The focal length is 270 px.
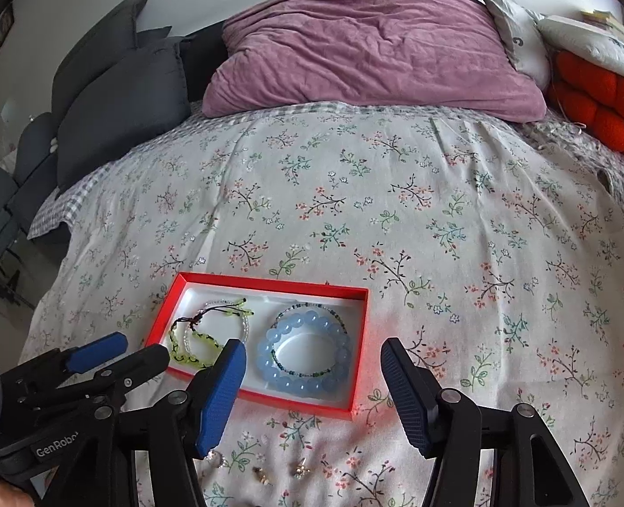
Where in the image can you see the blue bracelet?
(309,352)

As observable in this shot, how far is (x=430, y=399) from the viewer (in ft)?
0.231

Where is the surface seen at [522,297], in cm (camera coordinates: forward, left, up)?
(21.2, -21.2, -4.0)

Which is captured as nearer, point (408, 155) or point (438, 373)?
point (438, 373)

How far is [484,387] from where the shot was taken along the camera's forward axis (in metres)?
0.173

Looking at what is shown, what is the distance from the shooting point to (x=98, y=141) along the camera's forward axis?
1.999 feet

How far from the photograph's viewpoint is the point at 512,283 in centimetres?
22.4

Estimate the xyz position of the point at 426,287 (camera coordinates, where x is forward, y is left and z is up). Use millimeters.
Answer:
(246, -111, -31)

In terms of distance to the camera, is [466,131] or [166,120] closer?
[466,131]

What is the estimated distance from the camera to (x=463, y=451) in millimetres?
47

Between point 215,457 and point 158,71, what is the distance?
91.2 centimetres

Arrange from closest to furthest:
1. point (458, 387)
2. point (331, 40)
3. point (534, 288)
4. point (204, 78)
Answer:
point (458, 387) → point (534, 288) → point (331, 40) → point (204, 78)

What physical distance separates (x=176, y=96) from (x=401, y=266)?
0.794m

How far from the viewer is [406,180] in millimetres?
326

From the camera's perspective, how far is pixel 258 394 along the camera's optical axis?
0.160 metres

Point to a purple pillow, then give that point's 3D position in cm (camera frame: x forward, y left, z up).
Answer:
[375,43], at (44.7, -13.3, 45.5)

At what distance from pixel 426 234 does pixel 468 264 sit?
57 mm

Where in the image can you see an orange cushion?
[605, 100]

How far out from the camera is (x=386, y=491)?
13.6cm

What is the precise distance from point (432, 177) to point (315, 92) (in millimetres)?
336
